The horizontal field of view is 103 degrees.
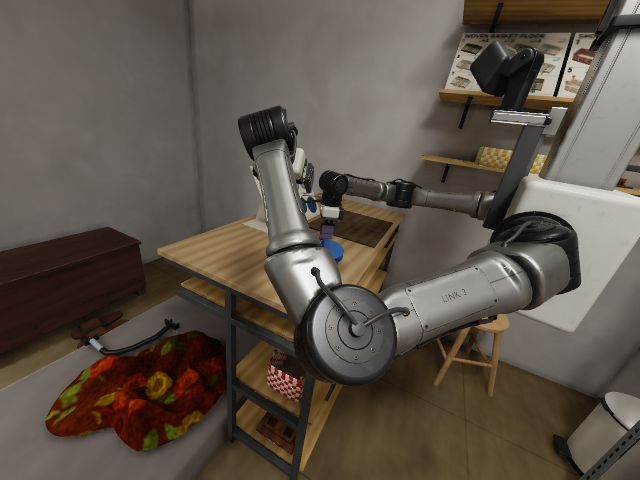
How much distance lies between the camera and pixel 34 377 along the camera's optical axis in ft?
3.719

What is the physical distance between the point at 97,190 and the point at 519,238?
2.295 meters

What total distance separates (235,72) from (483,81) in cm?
189.7

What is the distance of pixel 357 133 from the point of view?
1.662m

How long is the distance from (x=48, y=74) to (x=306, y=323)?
2099 mm

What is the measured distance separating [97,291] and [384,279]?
1813mm

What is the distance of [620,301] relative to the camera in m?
1.342

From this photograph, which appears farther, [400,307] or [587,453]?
[587,453]

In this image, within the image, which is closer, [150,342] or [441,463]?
[441,463]

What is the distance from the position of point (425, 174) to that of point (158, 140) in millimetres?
2005

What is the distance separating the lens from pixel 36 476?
84.6cm

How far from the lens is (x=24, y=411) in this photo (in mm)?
1010

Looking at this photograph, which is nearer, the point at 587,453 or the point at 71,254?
the point at 587,453

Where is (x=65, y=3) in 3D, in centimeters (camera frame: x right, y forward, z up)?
(-136.8, 136.8, 127.2)

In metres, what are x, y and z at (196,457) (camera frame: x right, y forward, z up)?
(-0.467, 0.961, -0.822)

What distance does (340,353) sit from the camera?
0.242 meters

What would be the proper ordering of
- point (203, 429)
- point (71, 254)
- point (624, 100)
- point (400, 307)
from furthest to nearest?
point (71, 254) → point (203, 429) → point (624, 100) → point (400, 307)

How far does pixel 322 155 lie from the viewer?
181.4cm

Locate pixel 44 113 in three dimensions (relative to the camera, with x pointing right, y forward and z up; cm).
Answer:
(-153.2, 141.5, 70.3)

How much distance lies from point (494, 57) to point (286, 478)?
4.900ft

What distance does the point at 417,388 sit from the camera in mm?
1436

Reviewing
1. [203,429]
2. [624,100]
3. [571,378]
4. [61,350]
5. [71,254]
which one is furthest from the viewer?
[571,378]

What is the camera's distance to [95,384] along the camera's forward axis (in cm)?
107.6
